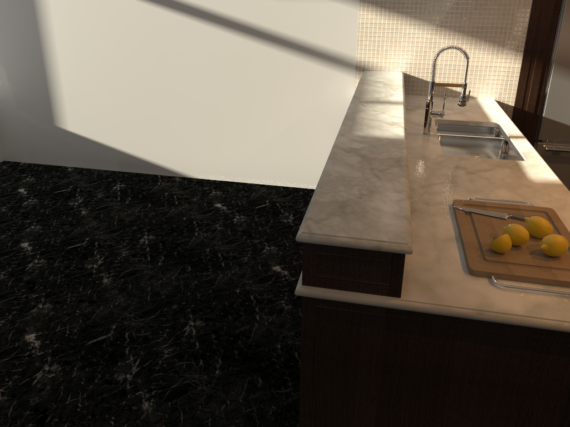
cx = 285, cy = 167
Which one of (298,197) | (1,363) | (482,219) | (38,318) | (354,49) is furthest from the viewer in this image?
(298,197)

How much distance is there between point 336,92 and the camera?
4121 millimetres

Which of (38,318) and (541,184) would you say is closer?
(541,184)

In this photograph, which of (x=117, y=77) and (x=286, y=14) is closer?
(x=286, y=14)

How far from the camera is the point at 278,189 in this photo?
4464mm

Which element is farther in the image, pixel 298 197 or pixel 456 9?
pixel 298 197

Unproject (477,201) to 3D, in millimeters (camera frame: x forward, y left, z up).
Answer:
(2010, -789, -141)

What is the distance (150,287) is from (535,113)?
3133 millimetres

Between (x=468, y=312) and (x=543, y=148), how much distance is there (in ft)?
9.93

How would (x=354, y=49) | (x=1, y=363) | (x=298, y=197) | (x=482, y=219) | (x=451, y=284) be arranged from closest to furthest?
(x=451, y=284), (x=482, y=219), (x=1, y=363), (x=354, y=49), (x=298, y=197)

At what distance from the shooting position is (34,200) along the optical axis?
4188mm

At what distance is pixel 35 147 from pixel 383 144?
4061 millimetres

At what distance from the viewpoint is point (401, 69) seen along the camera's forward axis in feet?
12.9

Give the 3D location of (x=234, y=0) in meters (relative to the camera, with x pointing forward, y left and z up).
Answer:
(4.04, 0.41, 1.37)

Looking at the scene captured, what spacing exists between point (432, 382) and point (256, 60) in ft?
10.4

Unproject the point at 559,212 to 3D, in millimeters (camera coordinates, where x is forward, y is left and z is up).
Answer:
(1968, -1100, -183)

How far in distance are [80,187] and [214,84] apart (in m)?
1.54

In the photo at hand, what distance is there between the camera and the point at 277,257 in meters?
3.36

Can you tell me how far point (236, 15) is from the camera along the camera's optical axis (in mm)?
4076

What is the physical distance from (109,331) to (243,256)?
1020 millimetres

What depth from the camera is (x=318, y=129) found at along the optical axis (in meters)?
4.27

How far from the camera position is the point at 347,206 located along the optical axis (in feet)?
5.17

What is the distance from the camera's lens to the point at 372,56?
3957mm
